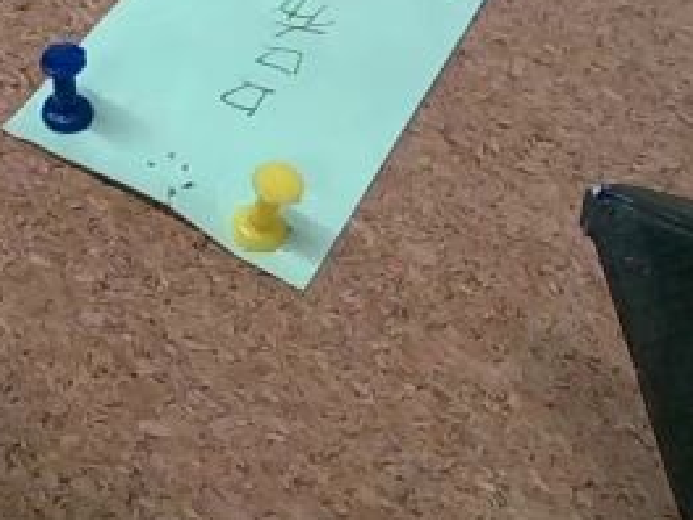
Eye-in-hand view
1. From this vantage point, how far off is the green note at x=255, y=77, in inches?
6.3
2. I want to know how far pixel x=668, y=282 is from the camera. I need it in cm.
9.7
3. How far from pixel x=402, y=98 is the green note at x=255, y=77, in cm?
2.3
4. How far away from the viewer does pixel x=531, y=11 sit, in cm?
17.9
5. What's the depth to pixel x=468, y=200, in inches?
6.1
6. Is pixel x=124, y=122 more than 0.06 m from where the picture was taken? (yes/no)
Yes.
